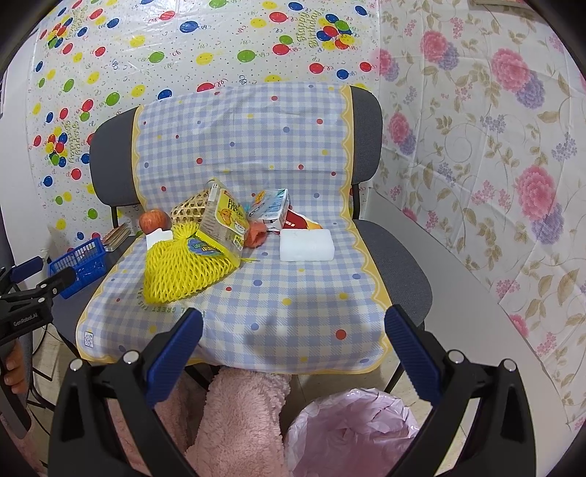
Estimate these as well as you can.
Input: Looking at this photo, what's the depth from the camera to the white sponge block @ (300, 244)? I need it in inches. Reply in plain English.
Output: Seen from the camera, the white sponge block @ (300, 244) lies at a depth of 16.5 in.
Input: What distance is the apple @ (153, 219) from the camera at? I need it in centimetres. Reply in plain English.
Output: Looking through the camera, the apple @ (153, 219) is about 50.1 cm away.
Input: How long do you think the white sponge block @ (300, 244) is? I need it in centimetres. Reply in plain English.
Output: End to end, the white sponge block @ (300, 244) spans about 10.0 cm.
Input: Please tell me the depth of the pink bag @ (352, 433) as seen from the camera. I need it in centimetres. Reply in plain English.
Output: In camera coordinates, the pink bag @ (352, 433) has a depth of 41.8 cm.
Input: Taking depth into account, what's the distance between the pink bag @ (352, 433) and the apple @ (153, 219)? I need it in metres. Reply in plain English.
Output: Going straight from the pink bag @ (352, 433) to the apple @ (153, 219) covers 0.752 m.
